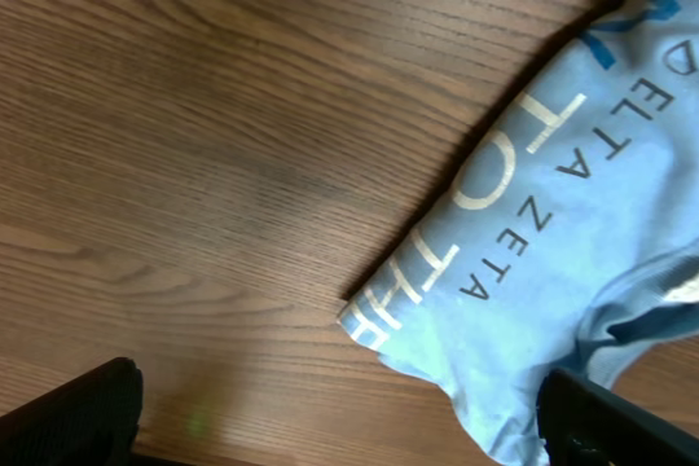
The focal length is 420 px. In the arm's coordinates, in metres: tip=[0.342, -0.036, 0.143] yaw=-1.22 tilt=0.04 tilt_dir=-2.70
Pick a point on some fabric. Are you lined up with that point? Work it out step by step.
Fabric: at (572, 263)
Where the gripper would land: (341, 161)
Offset right in the picture ≈ 0.115 m
Offset up in the picture ≈ -0.036 m
Picture right, in the arm's axes = (cos(yaw), sin(yaw)) = (cos(-1.22), sin(-1.22)) = (0.344, -0.939)
Picture up, in the arm's axes = (-sin(yaw), cos(yaw)) = (0.939, 0.344)
Move = offset right × picture right + offset up × picture up = 0.115 × (0.344, -0.939) + (-0.036) × (0.939, 0.344) = (0.006, -0.120) m
New position = tip + move = (0.342, -0.036) + (0.006, -0.120) = (0.348, -0.156) m
Distance to move = √(0.006² + (-0.120)²) = 0.120 m
Lined up (within 0.02 m)? 0.120 ≥ 0.02, so no
